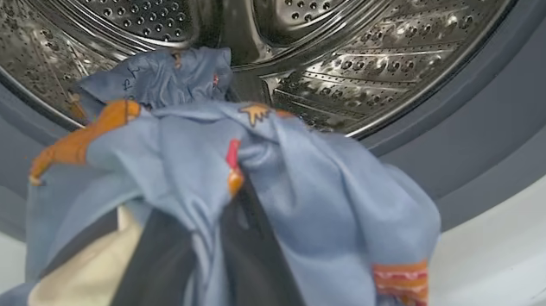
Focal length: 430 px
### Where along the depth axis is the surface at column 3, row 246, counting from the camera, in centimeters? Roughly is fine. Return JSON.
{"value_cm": 19}

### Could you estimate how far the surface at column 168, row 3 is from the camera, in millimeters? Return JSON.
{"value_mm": 438}

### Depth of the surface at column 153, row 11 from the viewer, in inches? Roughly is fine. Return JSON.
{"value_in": 17}

